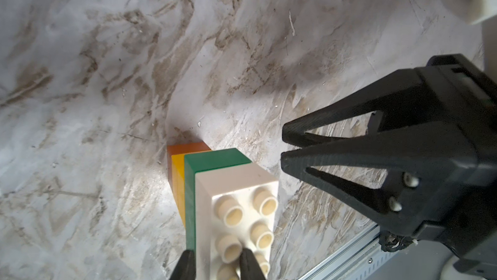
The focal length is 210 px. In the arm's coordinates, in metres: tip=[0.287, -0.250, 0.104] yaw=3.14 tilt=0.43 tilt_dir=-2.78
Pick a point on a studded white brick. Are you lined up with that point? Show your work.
Studded white brick: pixel (233, 192)
Going straight down, the gripper lands at: (218, 260)
Gap right in the image ≈ 0.006 m
Gap up in the image ≈ 0.032 m
Image right, in the arm's axes = (cos(yaw), sin(yaw)) = (cos(3.14), sin(3.14)) = (-1.000, 0.002)
Image up, in the arm's axes = (-sin(yaw), cos(yaw)) = (-0.002, -1.000)
Move = gap right × image right + gap up × image up = 0.006 × (-1.000, 0.002) + 0.032 × (-0.002, -1.000) = (-0.006, -0.032) m
Target = tip + move = (0.287, -0.250) + (-0.006, -0.032) = (0.281, -0.282) m
Distance to move = √((-0.006)² + (-0.032)²) = 0.033 m
Lined up (within 0.02 m)? 0.033 ≥ 0.02, so no
